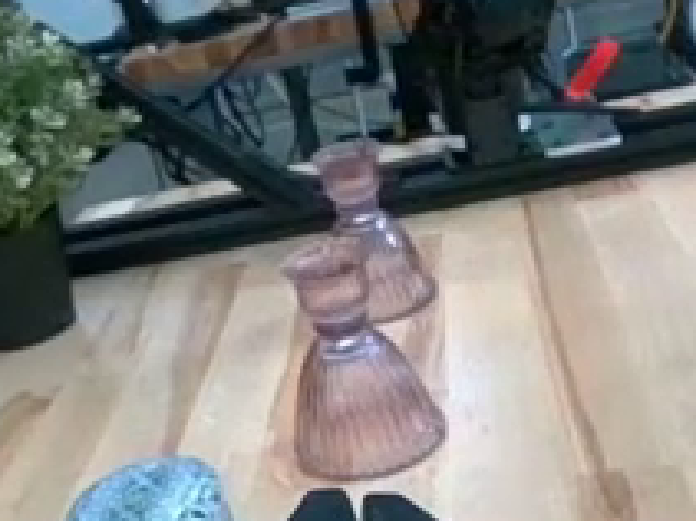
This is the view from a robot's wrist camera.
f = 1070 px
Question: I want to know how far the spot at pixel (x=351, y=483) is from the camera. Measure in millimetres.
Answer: Roughly 455 millimetres.

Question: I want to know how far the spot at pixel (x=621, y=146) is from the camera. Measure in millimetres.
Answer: Roughly 744 millimetres.

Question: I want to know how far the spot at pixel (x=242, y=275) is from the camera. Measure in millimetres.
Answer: Roughly 723 millimetres.

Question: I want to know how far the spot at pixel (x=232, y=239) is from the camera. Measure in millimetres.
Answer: Roughly 780 millimetres.

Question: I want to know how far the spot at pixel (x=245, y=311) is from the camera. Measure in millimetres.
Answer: Roughly 660 millimetres.

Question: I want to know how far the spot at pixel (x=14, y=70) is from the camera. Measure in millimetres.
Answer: Roughly 615 millimetres.

